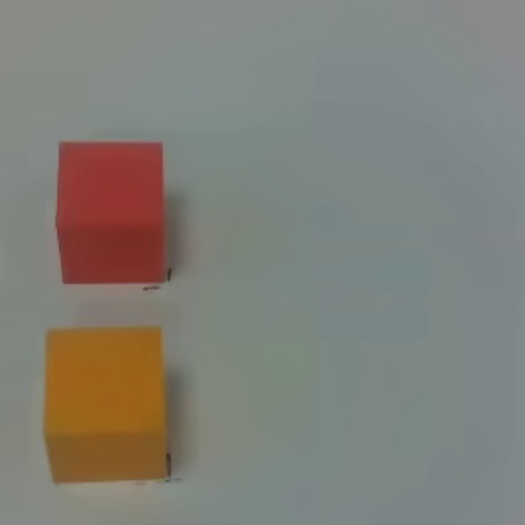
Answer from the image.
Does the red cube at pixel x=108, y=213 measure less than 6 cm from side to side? yes
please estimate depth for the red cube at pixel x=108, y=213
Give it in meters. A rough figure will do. roughly 0.41 m
